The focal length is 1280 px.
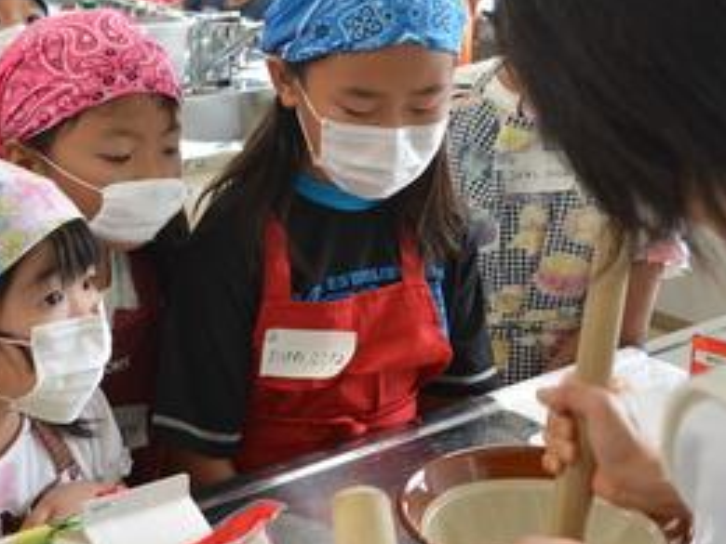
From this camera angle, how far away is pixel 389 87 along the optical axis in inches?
54.3

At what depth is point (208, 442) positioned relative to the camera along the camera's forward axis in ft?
4.54

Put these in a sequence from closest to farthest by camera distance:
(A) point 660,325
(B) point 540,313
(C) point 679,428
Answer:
(C) point 679,428, (B) point 540,313, (A) point 660,325

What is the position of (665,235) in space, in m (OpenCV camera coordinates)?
(0.16, -0.02, 0.70)

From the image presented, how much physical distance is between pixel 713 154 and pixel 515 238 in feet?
4.36

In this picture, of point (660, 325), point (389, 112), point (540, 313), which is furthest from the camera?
point (660, 325)

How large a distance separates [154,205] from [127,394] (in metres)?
0.24

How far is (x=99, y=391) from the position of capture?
55.3 inches

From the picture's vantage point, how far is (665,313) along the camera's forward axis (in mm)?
3970

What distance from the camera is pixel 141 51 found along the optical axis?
1.48 meters

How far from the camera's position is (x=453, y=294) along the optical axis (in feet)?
5.15

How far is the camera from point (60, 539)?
0.86 m

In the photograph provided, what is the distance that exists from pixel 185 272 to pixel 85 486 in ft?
0.99

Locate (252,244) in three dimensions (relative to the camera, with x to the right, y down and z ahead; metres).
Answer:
(-0.12, -0.03, 1.41)

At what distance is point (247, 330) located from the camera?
4.61 feet

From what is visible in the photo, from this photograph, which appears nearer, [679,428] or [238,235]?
[679,428]

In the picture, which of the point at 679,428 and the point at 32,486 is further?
the point at 32,486

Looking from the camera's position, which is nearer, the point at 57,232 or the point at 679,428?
the point at 679,428

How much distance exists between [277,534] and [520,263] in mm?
939

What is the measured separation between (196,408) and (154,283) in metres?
0.22

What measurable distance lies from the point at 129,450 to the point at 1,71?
484 millimetres

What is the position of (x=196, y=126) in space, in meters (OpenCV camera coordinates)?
(-0.40, -0.35, 3.07)

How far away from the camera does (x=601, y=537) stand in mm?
1110
